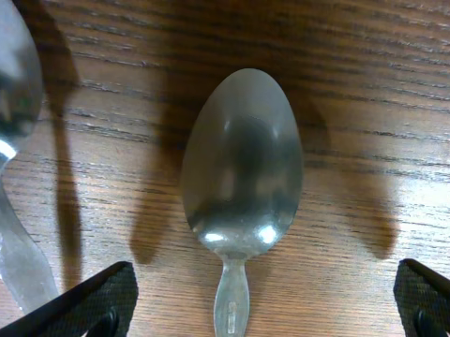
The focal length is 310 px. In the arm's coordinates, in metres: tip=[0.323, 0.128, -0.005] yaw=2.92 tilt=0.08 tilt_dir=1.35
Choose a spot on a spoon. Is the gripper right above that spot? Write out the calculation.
Spoon: at (243, 157)
Where the gripper would land: (265, 260)
Offset right in the picture: about -0.005 m
Offset up in the picture: about 0.044 m
Picture right, in the arm's axes = (cos(yaw), sin(yaw)) = (cos(2.92), sin(2.92)) = (-0.976, 0.220)
Picture up, in the arm's axes = (-sin(yaw), cos(yaw)) = (-0.220, -0.976)
Move = offset right * picture right + offset up * picture up = -0.005 * (-0.976, 0.220) + 0.044 * (-0.220, -0.976) = (-0.005, -0.044) m
Target = tip + move = (0.323, 0.128) + (-0.005, -0.044) = (0.318, 0.084) m
Length of the move = sqrt((-0.005)^2 + (-0.044)^2) = 0.044 m
Lined up (within 0.02 m)? 0.044 >= 0.02, so no
